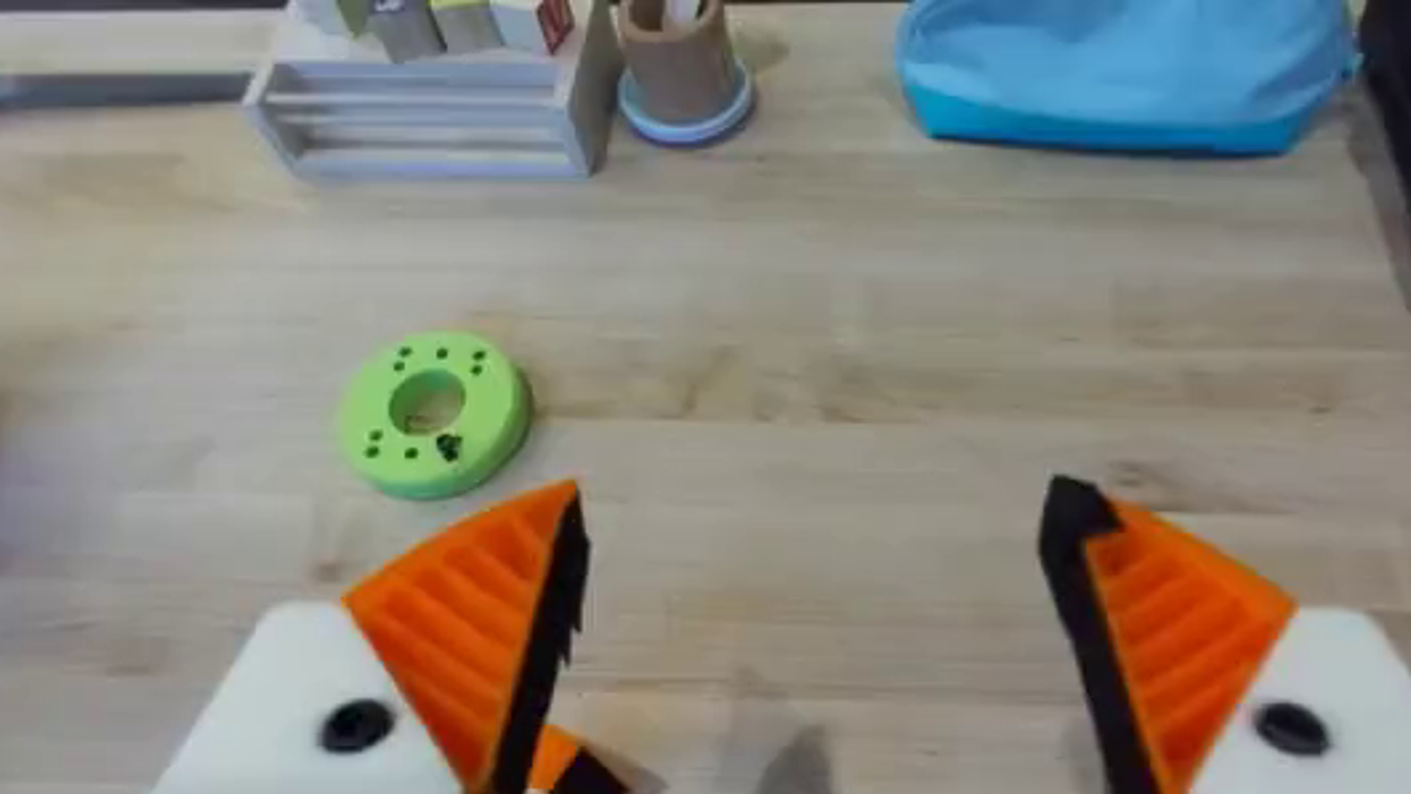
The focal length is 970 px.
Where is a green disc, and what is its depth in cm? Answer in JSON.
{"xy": [435, 411], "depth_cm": 49.2}
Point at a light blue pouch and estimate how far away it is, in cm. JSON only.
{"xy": [1098, 75], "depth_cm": 52.0}
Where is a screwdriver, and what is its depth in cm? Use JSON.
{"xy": [51, 94], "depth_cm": 60.7}
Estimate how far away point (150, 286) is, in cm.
54.2
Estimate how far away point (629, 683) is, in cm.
42.3
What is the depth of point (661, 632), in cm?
43.3
